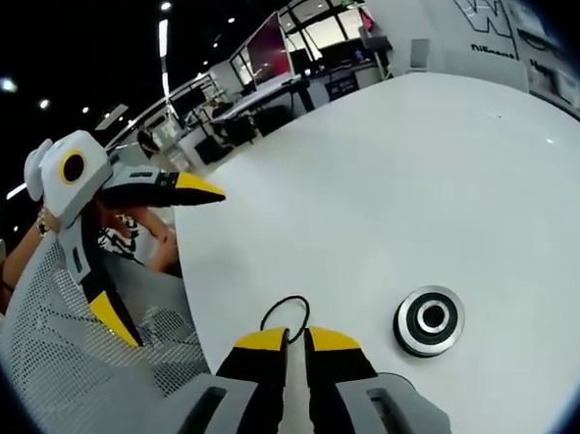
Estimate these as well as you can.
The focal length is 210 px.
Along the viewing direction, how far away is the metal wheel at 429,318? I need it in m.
approx. 0.08m

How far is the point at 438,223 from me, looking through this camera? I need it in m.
approx. 0.14m

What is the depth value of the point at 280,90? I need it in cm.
approx. 51cm

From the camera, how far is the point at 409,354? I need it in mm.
approx. 88mm

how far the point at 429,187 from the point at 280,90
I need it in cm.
approx. 50cm

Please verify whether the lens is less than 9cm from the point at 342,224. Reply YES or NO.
NO

